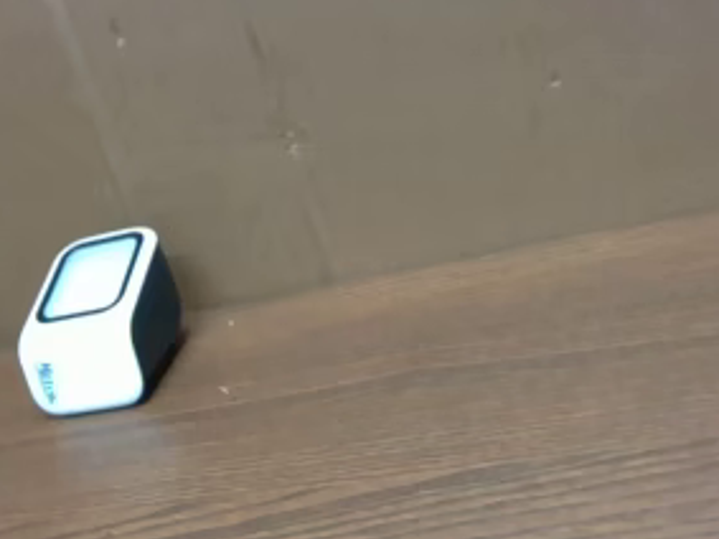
<question>Which side edge of the image is the white barcode scanner close to, left or right?</question>
<answer>left</answer>
<question>Moving the white barcode scanner the greatest distance sideways to touch a side border, which border, right or left, would it touch?</question>
<answer>right</answer>
